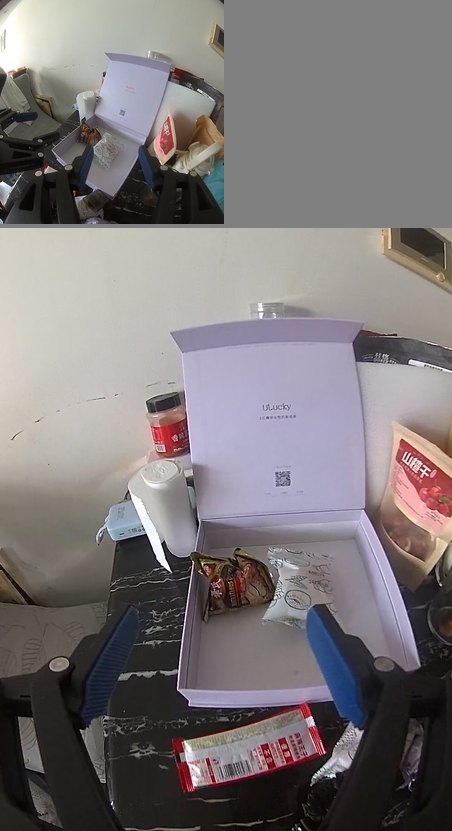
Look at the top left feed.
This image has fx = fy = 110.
Which one is more in the foreground, the flip lid at x=197, y=158 or the point at x=78, y=185?
Answer:
the point at x=78, y=185
In terms of distance to the camera, which is greater: the red hawthorn pouch at x=165, y=141 or the point at x=196, y=82?
Answer:
the point at x=196, y=82
Is the point at x=67, y=189 in front of the brown snack packet at x=89, y=135, as seen from the camera?
Answer:
yep
For this image, determine the depth of the white patterned packet at x=108, y=151. In inches, please.
Answer:
11.9 inches
What's the range from the camera to the point at x=123, y=104, in inches?
Answer:
14.6 inches
Is the point at x=62, y=37 nearer to the camera than the point at x=90, y=170, or the other way round?
Answer:
the point at x=90, y=170
Find the depth of the point at x=189, y=45. In inches, please.
Answer:
12.9 inches
